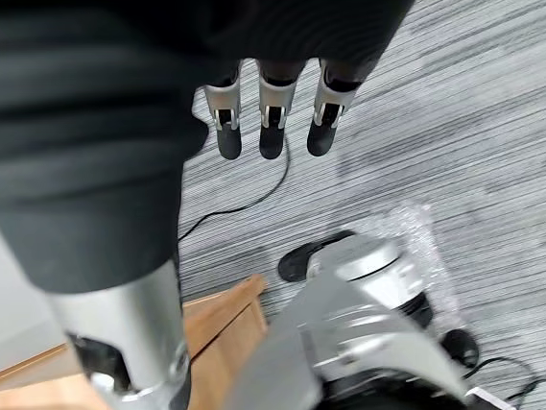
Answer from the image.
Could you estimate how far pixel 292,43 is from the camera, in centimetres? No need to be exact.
7
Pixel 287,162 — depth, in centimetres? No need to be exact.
70
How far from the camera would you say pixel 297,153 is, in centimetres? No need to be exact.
69
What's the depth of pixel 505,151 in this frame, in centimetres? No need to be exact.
59
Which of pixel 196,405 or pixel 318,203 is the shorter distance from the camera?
pixel 196,405
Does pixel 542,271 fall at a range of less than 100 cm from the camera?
yes
